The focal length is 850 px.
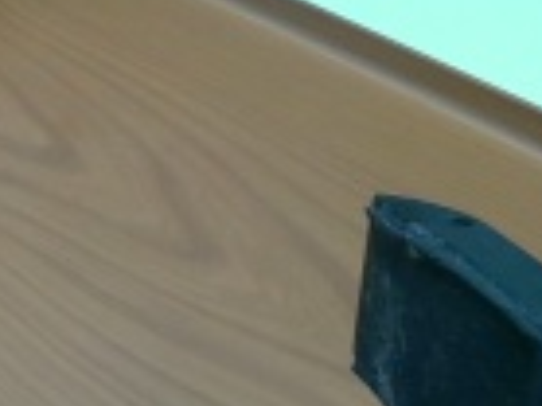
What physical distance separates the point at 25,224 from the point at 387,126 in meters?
0.137

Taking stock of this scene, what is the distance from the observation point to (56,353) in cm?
19.1

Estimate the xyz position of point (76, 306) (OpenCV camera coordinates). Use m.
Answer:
(-0.047, 0.025, 0.203)

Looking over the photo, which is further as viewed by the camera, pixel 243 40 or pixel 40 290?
pixel 243 40

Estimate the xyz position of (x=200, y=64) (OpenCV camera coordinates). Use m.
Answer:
(-0.026, -0.050, 0.312)

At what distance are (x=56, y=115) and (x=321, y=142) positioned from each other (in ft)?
0.284

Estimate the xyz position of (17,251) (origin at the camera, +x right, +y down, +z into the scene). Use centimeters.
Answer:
(-6.5, 1.3, 21.3)

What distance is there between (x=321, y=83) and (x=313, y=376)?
140 millimetres

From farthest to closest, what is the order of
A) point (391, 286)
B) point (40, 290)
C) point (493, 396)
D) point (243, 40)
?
point (243, 40) > point (40, 290) > point (391, 286) > point (493, 396)

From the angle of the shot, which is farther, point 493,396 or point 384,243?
point 384,243

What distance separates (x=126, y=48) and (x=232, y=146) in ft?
0.213

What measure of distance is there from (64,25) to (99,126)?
0.067 meters

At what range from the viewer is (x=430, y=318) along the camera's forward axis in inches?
3.87

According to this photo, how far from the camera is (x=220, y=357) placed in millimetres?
203

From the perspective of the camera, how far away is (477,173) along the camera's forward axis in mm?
295

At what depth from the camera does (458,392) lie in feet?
0.307

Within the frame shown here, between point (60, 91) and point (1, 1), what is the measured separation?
6.6 centimetres

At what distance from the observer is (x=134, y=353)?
197mm

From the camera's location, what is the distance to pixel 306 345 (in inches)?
8.42

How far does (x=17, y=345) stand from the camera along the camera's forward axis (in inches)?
7.45

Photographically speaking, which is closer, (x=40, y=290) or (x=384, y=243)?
(x=384, y=243)

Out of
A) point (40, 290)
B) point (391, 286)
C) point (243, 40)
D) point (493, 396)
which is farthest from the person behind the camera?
point (243, 40)

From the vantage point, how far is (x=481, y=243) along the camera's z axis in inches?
3.92
